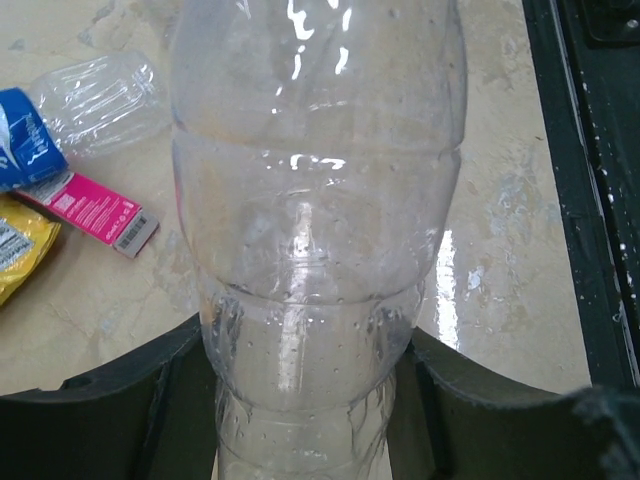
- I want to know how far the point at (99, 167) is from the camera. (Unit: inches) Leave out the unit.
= 13.4
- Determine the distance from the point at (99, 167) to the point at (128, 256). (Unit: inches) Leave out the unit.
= 3.9
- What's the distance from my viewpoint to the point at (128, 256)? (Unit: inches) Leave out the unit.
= 11.8
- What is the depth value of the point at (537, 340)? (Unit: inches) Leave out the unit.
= 10.7
